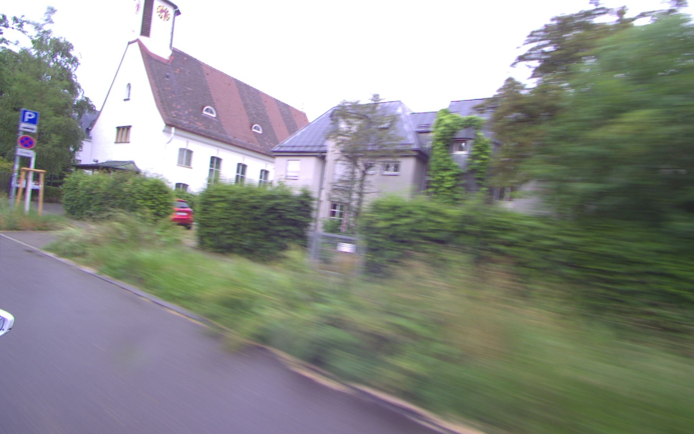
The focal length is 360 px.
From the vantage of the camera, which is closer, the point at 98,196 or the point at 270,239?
the point at 270,239

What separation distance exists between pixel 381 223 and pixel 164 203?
10.6 m

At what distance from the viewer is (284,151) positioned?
24496mm

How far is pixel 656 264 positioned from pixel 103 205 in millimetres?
19268

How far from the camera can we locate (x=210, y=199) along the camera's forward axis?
11.5 m

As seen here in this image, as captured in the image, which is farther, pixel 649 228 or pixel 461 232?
pixel 461 232

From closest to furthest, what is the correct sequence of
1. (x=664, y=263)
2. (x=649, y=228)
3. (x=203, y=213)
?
(x=664, y=263) < (x=649, y=228) < (x=203, y=213)

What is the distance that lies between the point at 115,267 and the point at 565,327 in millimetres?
8592

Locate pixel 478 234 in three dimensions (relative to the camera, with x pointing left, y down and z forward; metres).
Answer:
(-2.53, 0.14, 6.97)

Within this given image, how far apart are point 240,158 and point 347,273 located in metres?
28.4

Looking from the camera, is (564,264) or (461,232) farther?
(461,232)

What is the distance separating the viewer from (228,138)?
96.9 ft

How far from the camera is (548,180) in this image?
6.91m

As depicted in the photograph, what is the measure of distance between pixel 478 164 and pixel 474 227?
36.8 ft

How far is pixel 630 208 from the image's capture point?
20.3 ft

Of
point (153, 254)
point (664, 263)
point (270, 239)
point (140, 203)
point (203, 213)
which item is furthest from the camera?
point (140, 203)

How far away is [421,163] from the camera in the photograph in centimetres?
2018

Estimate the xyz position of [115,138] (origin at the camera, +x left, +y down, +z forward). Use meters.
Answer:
(18.98, -6.91, 29.07)

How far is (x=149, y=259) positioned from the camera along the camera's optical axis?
22.1 feet

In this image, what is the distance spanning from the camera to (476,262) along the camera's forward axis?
6903mm

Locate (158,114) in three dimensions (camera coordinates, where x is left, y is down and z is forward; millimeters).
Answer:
(13654, -7731, 25604)

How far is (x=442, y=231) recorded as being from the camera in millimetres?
7511

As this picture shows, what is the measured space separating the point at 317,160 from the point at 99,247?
16.6 m
